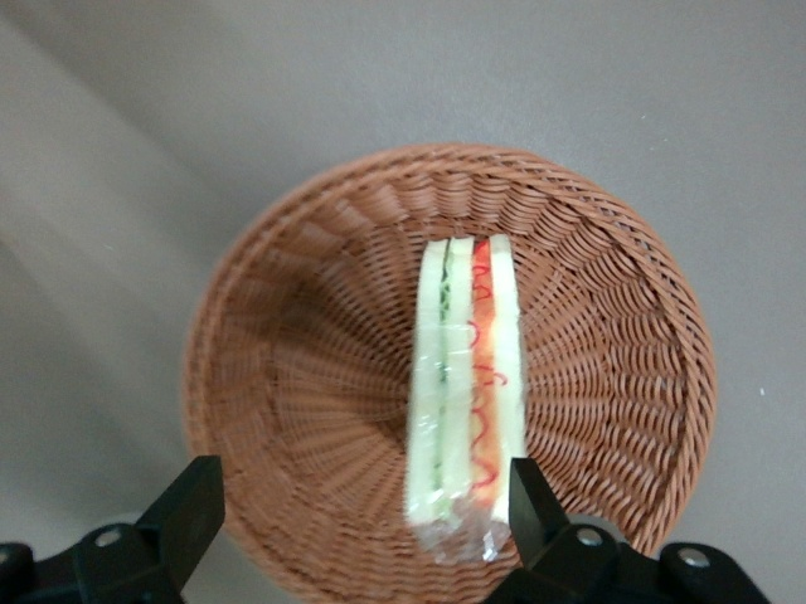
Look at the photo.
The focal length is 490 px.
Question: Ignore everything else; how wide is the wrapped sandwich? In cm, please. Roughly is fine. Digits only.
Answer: 5

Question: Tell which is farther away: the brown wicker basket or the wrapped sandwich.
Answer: brown wicker basket

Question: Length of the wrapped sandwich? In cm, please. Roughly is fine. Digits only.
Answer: 16

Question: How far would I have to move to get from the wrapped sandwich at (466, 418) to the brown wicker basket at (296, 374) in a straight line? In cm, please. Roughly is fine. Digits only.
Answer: 14

